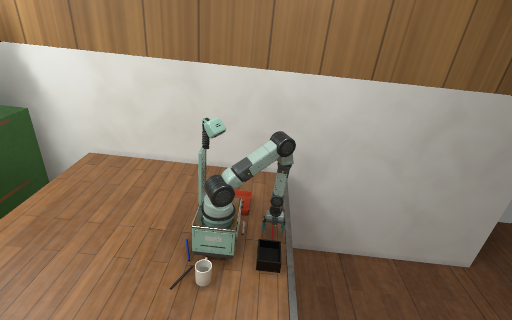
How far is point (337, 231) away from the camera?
2.57 meters

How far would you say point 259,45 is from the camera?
1.88 m

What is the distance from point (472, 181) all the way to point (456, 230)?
0.50 m

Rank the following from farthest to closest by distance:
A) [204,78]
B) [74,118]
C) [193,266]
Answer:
[74,118] > [204,78] > [193,266]

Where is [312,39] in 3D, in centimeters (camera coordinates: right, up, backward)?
(36.8, 78.5, -184.8)

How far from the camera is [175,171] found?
2151mm

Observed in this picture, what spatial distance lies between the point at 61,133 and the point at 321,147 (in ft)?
6.79

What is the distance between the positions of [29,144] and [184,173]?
1.23 m

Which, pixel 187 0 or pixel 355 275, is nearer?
pixel 187 0

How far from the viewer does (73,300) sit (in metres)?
1.18

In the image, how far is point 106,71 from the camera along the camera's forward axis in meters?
2.02

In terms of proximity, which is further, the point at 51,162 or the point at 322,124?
the point at 51,162

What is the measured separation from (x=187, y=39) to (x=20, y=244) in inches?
58.90

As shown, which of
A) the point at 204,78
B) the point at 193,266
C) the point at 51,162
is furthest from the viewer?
the point at 51,162

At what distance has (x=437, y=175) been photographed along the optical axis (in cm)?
224.9

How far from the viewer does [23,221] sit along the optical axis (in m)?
1.55

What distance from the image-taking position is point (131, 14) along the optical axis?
1.84 meters

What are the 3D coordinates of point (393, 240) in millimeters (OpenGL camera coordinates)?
(1249, -731, -2577)

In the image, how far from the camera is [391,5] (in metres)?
1.74

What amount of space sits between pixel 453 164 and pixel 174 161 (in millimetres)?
2203

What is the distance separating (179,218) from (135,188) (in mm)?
450

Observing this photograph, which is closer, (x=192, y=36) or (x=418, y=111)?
(x=192, y=36)

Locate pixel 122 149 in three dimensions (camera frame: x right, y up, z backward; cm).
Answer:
(-108.5, 8.5, -230.6)
